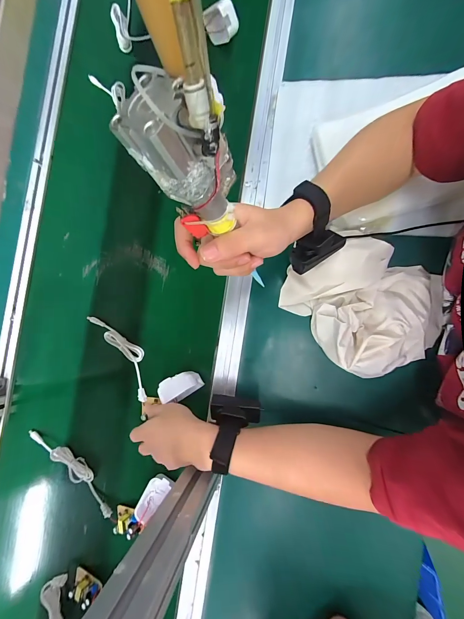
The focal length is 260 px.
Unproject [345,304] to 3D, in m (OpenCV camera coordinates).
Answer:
(0.165, -0.007, 0.383)

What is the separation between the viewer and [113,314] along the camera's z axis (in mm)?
489

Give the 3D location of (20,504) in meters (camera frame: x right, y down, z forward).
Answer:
(-0.407, 0.374, 0.504)

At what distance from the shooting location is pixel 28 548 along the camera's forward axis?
0.475m

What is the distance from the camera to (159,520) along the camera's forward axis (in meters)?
0.259

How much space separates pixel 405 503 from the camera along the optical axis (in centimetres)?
25.7

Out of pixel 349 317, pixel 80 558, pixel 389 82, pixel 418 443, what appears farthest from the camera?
pixel 80 558

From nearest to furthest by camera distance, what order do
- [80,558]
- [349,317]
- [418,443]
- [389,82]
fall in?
1. [418,443]
2. [349,317]
3. [389,82]
4. [80,558]

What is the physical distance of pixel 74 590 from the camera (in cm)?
44.6

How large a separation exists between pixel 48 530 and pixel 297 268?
2.134ft

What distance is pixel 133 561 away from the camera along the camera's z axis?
213mm

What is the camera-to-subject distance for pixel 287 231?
0.268m

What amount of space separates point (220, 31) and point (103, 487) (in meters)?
0.855

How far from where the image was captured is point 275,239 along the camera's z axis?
9.98 inches

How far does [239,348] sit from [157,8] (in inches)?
14.89

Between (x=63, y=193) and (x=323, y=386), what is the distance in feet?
2.775

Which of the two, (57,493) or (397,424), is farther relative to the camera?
(57,493)

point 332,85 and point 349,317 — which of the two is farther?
point 332,85

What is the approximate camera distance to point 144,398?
436mm

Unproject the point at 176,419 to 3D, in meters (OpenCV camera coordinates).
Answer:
(-0.076, 0.149, 0.356)

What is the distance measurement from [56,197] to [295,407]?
2.743ft

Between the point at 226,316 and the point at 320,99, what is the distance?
39.7 cm

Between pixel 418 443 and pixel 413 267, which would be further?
pixel 413 267
